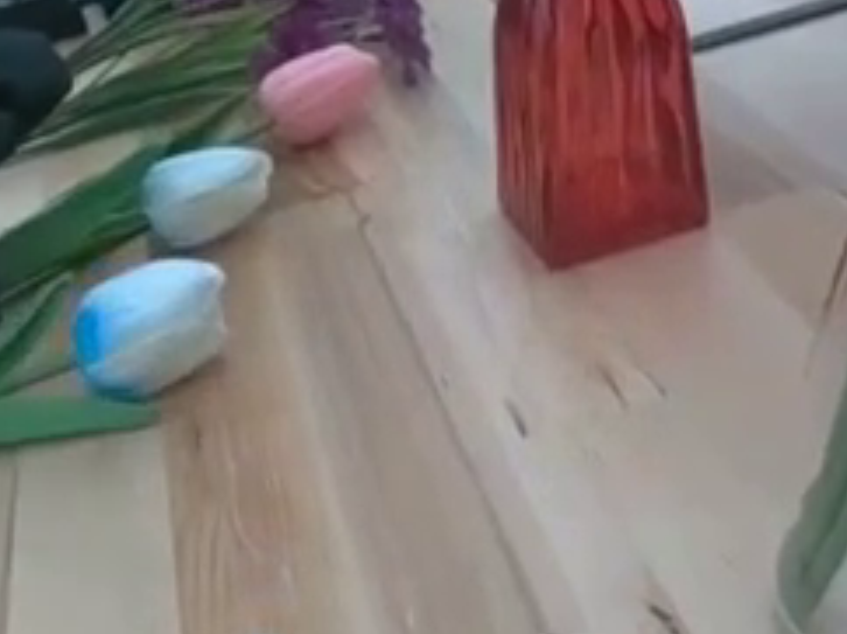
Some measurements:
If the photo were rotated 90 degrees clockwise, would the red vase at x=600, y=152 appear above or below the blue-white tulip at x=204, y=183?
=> below
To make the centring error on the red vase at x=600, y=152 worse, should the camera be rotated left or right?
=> left
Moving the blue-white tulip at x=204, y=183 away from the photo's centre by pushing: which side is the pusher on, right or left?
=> right
